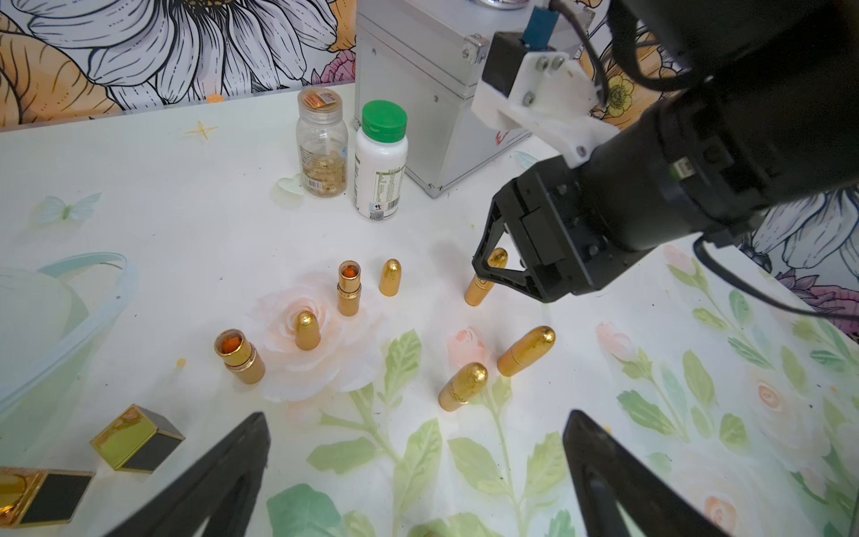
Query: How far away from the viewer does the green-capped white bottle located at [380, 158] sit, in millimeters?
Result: roughly 278 millimeters
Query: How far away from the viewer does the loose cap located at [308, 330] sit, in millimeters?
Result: roughly 232 millimeters
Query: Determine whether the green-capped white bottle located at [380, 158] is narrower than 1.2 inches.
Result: no
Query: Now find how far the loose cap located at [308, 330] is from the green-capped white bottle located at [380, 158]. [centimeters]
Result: roughly 15.4 centimeters
